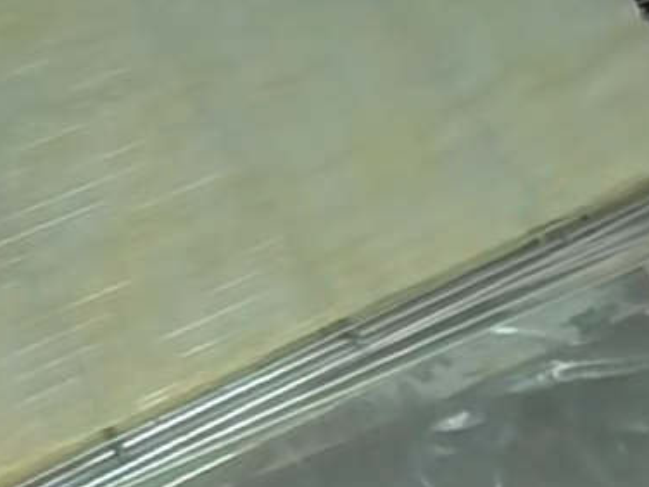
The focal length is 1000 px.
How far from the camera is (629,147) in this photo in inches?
25.37

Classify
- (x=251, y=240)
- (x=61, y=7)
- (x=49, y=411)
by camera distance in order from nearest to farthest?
(x=49, y=411), (x=251, y=240), (x=61, y=7)

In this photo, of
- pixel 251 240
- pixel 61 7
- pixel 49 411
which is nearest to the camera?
pixel 49 411

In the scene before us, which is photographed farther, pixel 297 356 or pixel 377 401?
pixel 377 401

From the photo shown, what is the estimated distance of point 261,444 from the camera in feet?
2.052

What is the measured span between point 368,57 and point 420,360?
0.661ft

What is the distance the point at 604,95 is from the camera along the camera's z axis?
2.183ft

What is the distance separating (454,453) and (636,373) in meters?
0.134

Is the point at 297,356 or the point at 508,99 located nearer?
the point at 297,356

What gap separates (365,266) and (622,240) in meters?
0.179

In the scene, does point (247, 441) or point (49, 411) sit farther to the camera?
point (247, 441)

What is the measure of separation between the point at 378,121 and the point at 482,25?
10.5cm

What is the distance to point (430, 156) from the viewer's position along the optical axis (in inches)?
24.61

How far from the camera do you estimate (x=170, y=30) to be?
652mm

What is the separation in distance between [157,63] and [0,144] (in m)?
0.113

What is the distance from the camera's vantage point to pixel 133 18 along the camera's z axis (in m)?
0.656

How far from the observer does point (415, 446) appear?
2.094 feet

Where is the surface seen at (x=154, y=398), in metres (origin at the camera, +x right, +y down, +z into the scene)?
(-0.095, 0.086, 0.551)

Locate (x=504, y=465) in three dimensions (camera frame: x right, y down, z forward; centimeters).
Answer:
(11.3, 14.0, 63.7)

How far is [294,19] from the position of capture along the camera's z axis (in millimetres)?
670

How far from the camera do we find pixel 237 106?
636 millimetres

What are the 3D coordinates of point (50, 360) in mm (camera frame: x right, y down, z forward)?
(-155, 66, 556)

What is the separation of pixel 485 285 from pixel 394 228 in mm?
70
